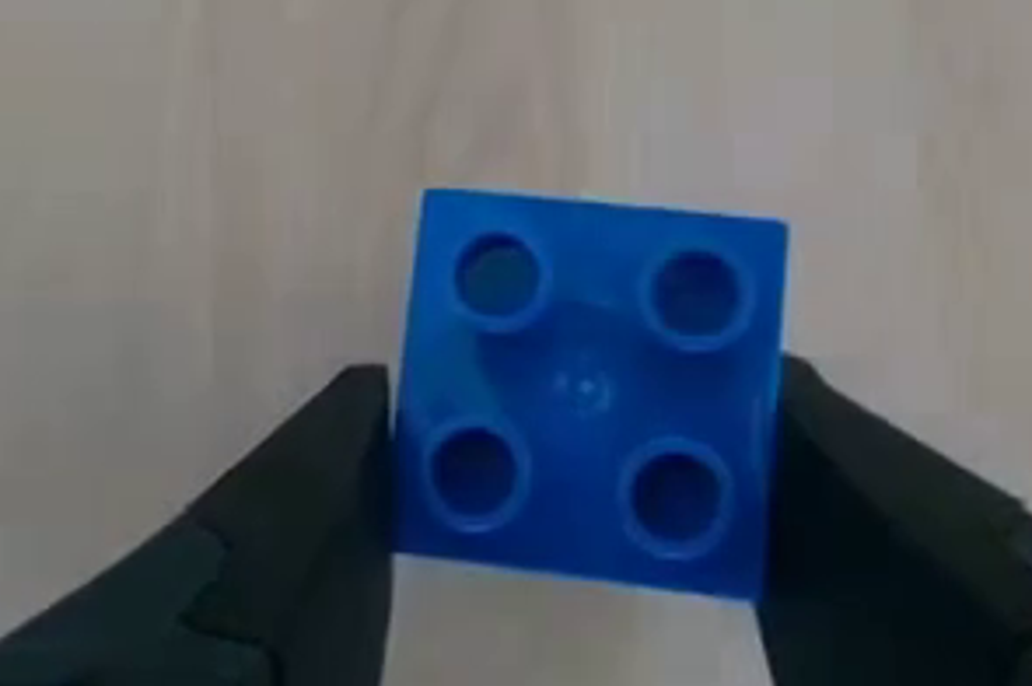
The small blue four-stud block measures 3.0 centimetres across.
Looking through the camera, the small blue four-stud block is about 9.2 centimetres away.
